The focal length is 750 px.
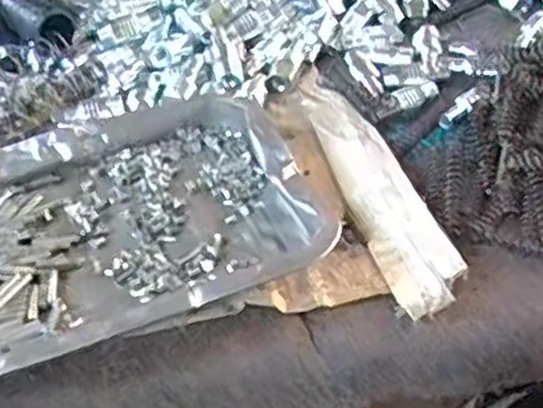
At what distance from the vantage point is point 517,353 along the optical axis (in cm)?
41.6

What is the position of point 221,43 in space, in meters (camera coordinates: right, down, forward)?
(-0.039, -0.125, 0.590)

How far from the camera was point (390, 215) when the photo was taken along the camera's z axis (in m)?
0.471

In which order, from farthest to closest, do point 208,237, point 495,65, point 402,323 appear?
point 495,65 → point 208,237 → point 402,323

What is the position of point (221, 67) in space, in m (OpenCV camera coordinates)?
(-0.038, -0.104, 0.576)

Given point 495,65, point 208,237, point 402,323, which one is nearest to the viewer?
point 402,323

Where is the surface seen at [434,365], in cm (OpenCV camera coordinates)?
(9.1, 9.0, 41.4)

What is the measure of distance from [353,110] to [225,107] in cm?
9.6

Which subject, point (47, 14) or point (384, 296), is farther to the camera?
point (47, 14)

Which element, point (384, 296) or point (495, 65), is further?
point (495, 65)

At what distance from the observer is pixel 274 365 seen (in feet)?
1.335

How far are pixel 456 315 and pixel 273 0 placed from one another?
330 mm

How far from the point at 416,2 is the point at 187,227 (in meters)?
0.330

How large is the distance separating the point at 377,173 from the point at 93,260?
192mm

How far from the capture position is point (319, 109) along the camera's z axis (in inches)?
22.27

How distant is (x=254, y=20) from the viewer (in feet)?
2.031

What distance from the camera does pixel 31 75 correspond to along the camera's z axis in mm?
577

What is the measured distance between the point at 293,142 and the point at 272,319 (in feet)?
0.541

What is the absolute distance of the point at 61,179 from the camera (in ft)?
1.691

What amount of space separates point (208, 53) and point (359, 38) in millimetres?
132

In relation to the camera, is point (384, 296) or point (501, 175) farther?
point (501, 175)

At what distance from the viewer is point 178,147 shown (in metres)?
0.525

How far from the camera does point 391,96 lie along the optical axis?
55.6 centimetres
